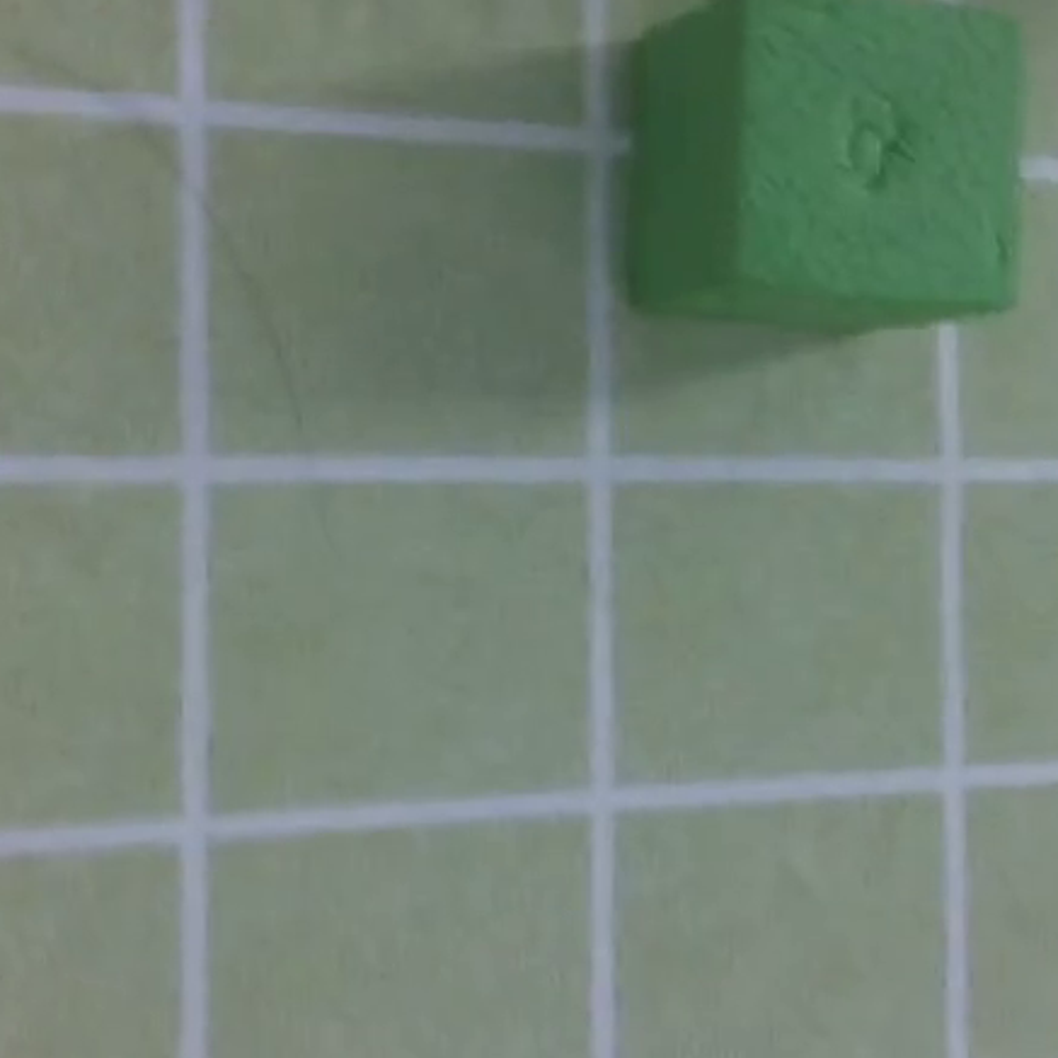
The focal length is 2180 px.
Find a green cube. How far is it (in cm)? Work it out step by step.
Position in the image: (819, 93)
Endpoints: (634, 147), (1019, 162)
Span in the image = sqrt((1019 - 634)**2 + (162 - 147)**2) = 385 px
Actual span ~ 4.4 cm
Depth = focal length * actual span / span in the image = 2180 * 4.4 / 385 = 24.9 cm
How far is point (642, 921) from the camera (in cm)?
25.9
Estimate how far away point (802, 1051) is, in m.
0.27
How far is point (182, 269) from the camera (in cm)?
24.2
